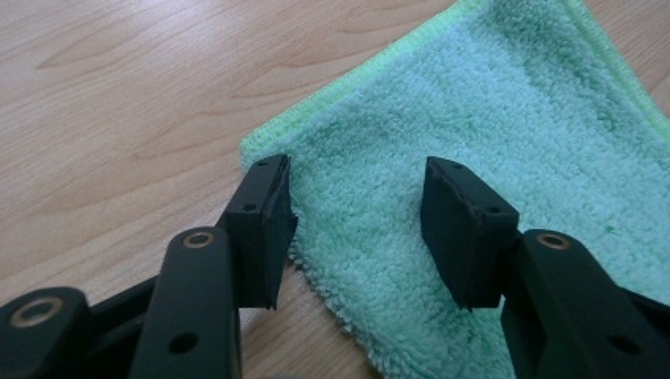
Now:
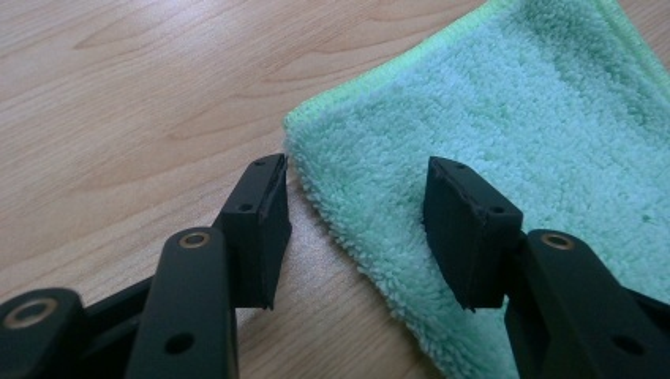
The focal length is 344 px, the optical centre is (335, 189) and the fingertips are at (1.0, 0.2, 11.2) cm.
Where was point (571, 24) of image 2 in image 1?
[539, 27]
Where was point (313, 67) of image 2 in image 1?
[280, 81]
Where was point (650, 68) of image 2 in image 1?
[619, 73]
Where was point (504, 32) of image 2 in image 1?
[473, 35]
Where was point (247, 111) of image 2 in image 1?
[213, 128]
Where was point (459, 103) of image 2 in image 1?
[424, 115]
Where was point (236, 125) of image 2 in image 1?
[201, 143]
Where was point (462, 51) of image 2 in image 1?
[429, 55]
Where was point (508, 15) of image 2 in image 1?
[476, 17]
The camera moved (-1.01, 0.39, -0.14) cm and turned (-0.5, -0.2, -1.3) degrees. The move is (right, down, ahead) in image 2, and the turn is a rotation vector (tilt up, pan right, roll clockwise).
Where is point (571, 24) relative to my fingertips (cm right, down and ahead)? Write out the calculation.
Same point in image 1: (539, 27)
Lens distortion: small
Corrected for the turn = (539, 27) rotated by (0.5, 0.2, 1.3) degrees = (545, 28)
Shift in x = 545 - 571 = -26 px
Pixels from centre = 545 - 335 = 210 px
Depth = (focal length * move right - pixels from centre * move ahead) / shift = (344 * (-1.01) - 210 * (-0.14)) / (-26) = (-347.44 - (-29.4)) / (-26) = -318.04 / (-26) = 12.2 cm
Right of the camera = (x - centre x) * depth / focal length = (571 - 335) * 12.2 / 344 = 8.4 cm
Down from the camera = (y - centre y) * depth / focal length = (24 - 189) * 12.2 / 344 = -5.9 cm
From the fingertips = (right, down, depth) - fingertips = (8.4, -5.9, 12.2) - (1.0, 0.2, 11.2) = (7.4, -6.1, 1.0) cm
Between the fingers? no
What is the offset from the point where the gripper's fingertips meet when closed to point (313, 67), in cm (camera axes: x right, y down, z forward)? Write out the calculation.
Same point in image 1: (280, 81)
Lens distortion: small
Corrected for the turn = (280, 81) rotated by (0.5, 0.2, 1.3) degrees = (284, 77)
Shift in x = 284 - 313 = -29 px
Pixels from centre = 284 - 335 = -51 px
Depth = (focal length * move right - pixels from centre * move ahead) / shift = (344 * (-1.01) - (-51) * (-0.14)) / (-29) = (-347.44 - 7.14) / (-29) = -354.58 / (-29) = 12.2 cm
Right of the camera = (x - centre x) * depth / focal length = (313 - 335) * 12.2 / 344 = -0.8 cm
Down from the camera = (y - centre y) * depth / focal length = (67 - 189) * 12.2 / 344 = -4.3 cm
From the fingertips = (right, down, depth) - fingertips = (-0.8, -4.3, 12.2) - (1.0, 0.2, 11.2) = (-1.8, -4.5, 1.0) cm
Between the fingers? no
